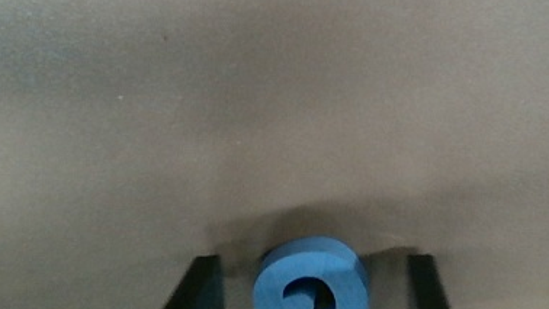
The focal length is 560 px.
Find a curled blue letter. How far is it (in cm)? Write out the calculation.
Location: (311, 295)
Edges: (253, 302), (367, 289)
Size in the image = sqrt((367 - 253)**2 + (302 - 289)**2) = 115 px
Physical size ~ 3.2 cm
Distance = focal length * physical size / size in the image = 560 * 3.2 / 115 = 15.6 cm
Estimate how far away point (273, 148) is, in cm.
15.4
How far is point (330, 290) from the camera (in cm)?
16.0
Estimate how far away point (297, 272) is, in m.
0.154
